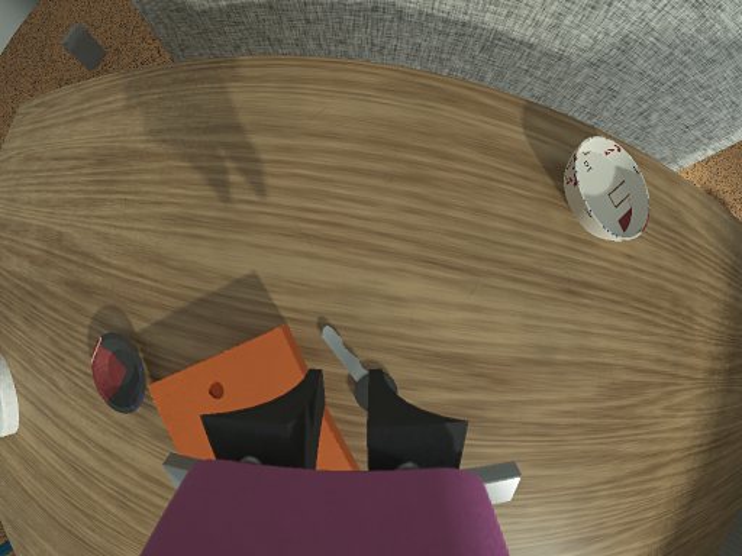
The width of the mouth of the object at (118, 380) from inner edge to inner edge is 5 centimetres.
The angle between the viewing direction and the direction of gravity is 6 deg.
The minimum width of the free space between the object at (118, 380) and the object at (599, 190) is 28 centimetres.
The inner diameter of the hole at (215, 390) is 1 centimetre.
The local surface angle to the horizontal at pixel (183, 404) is 0 deg.
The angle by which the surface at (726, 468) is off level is 0 deg.
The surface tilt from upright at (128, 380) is 90 deg.
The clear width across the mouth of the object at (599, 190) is 7 centimetres.
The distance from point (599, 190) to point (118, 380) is 34 centimetres.
